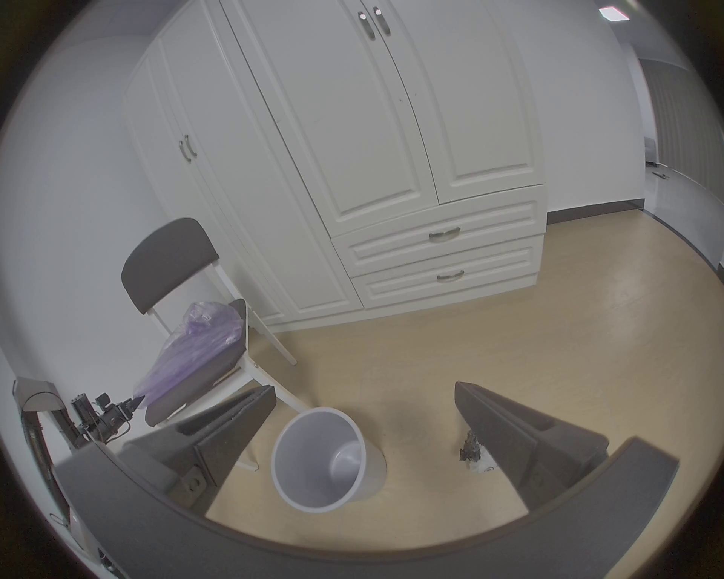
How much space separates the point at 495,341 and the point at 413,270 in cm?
40.5

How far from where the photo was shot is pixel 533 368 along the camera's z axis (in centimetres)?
47.2

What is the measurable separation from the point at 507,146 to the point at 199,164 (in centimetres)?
110.5

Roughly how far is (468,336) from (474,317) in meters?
0.097

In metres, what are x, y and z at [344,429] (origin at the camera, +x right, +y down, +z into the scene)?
(-0.047, 0.372, 0.452)

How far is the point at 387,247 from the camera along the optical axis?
0.696 m

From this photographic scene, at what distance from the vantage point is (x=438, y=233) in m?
0.631

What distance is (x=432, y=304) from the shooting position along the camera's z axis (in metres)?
0.851

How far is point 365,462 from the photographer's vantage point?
0.285 meters

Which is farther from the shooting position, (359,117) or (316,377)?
(316,377)

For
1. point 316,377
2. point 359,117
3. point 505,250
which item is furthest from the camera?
point 316,377

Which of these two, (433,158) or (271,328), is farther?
(271,328)

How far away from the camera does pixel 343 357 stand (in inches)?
32.61

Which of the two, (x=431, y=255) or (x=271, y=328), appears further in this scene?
(x=271, y=328)

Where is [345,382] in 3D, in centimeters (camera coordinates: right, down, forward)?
(-6.4, 36.0, 71.7)

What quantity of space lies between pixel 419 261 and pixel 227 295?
103.6cm

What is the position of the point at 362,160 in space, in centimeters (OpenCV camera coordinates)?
(0.2, -39.6, 53.2)

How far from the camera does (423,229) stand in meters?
0.633

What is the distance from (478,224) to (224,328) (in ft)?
2.616

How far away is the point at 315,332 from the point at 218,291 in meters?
0.689

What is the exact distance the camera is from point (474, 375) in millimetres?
550

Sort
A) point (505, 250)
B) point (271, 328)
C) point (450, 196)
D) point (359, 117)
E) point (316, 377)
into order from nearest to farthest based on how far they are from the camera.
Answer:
point (359, 117) → point (450, 196) → point (505, 250) → point (316, 377) → point (271, 328)

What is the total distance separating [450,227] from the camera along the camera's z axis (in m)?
0.614
